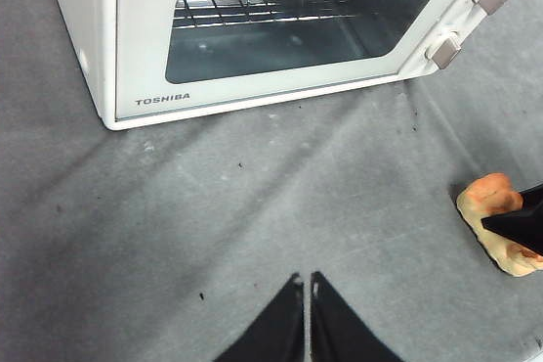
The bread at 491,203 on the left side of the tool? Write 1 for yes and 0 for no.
0

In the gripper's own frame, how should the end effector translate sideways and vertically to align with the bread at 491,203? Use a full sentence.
Move the gripper 0.181 meters to the right and 0.105 meters down.

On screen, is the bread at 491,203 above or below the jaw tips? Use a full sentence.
In the 2D image, the bread at 491,203 is above the jaw tips.

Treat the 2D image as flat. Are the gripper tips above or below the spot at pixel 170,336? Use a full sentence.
In the 2D image, the gripper tips are above the spot at pixel 170,336.

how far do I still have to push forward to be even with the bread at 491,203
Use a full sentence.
The axial distance from the jaws to the bread at 491,203 is 0.289 meters.

